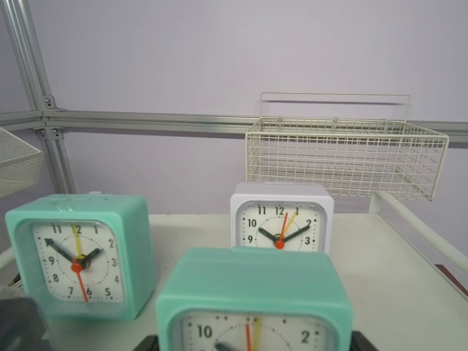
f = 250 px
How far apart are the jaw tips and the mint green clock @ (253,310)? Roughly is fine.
About 3 centimetres.
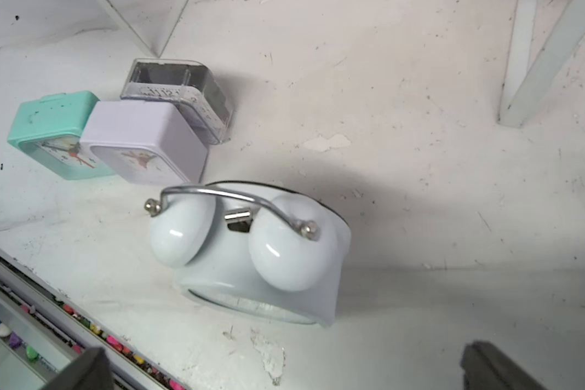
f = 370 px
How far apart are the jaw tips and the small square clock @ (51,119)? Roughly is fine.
About 23 centimetres.
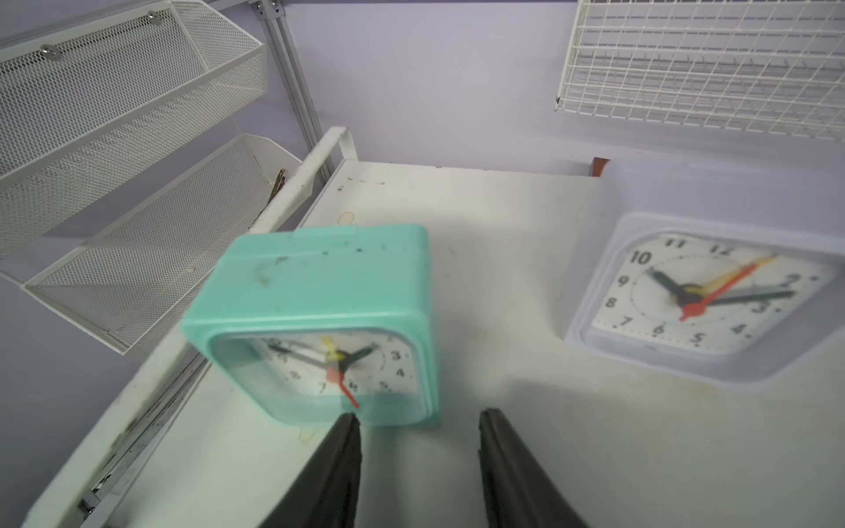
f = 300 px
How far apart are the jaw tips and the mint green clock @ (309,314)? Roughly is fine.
About 5 centimetres.
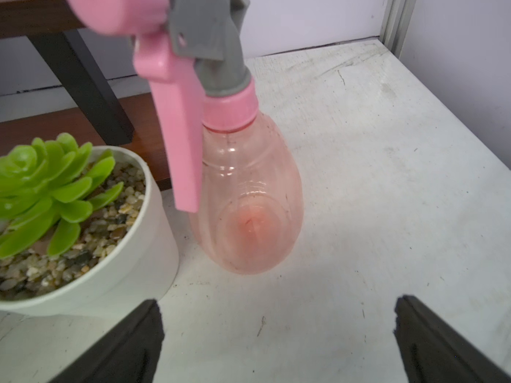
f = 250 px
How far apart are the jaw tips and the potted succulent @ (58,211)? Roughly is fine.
About 12 centimetres.
